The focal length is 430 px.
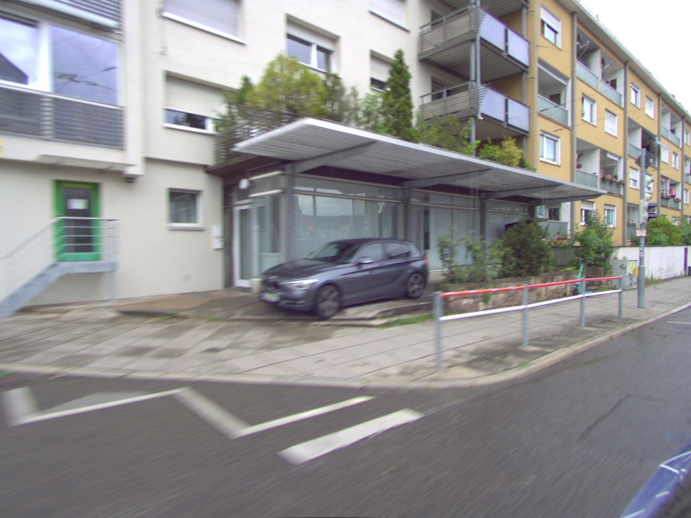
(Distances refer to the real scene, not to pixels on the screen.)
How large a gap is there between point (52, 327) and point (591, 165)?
2814cm

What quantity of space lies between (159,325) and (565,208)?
2161cm

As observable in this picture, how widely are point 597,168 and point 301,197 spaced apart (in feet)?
73.5

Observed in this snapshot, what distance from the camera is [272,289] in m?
8.11

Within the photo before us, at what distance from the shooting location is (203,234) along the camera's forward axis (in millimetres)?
11847

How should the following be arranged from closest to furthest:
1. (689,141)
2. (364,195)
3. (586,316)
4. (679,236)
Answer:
(586,316), (364,195), (679,236), (689,141)

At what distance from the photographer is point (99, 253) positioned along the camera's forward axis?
10233mm

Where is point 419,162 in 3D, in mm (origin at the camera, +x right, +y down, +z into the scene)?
(1806, -2249, 10491)

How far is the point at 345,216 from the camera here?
11.8m

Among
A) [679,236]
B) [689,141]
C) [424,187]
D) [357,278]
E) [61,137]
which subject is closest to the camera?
[357,278]

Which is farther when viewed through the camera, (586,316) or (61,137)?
(586,316)

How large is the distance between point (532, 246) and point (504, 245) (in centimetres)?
90

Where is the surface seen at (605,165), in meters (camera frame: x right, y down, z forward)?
(17.61, -6.14, 29.74)

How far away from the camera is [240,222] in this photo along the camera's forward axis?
12.5 metres

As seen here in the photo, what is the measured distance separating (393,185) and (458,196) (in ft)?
12.7

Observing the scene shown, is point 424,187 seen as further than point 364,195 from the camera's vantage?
Yes

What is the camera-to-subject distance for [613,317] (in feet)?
33.0

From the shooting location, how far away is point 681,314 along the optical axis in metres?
11.4

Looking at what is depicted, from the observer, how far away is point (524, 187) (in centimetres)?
1498

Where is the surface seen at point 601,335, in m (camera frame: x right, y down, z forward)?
(4.54, 1.31, 7.82)

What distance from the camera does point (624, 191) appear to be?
28815 millimetres

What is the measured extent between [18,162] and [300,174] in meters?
6.09
